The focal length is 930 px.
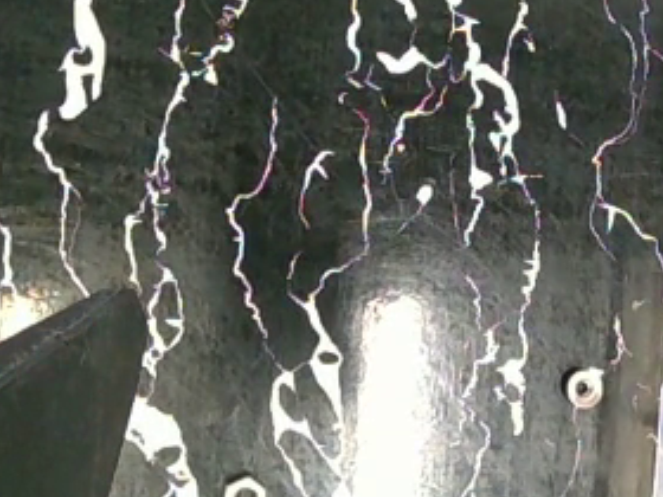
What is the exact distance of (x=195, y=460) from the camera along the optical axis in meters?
0.314

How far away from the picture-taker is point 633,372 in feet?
1.091

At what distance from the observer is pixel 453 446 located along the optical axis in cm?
32.4

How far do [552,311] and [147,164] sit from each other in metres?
0.150

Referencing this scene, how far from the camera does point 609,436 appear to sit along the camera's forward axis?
331 mm

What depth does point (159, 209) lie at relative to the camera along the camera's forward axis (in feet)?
1.030

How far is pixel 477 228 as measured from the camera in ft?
1.071

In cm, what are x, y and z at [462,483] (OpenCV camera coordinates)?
(4.6, 8.2, 32.4)

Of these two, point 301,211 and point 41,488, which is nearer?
point 41,488

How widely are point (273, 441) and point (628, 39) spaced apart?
7.65 inches

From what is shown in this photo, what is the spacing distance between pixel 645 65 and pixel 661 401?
0.125 m

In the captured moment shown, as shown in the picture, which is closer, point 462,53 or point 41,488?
point 41,488

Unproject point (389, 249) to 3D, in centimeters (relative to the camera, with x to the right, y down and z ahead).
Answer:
(2.1, 0.0, 32.3)

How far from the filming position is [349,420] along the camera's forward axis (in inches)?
12.61

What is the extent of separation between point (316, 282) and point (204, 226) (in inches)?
1.66

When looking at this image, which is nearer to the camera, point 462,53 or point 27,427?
point 27,427

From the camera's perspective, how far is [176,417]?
1.029 feet

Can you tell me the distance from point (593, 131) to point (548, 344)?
0.262ft

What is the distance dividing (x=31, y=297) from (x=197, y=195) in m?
0.062

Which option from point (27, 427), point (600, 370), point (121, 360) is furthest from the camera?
point (600, 370)

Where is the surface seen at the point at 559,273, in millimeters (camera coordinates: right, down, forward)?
(83, 9, 330)

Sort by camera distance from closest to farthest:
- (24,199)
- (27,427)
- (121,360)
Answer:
1. (27,427)
2. (121,360)
3. (24,199)

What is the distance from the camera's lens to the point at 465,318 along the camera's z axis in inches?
12.81
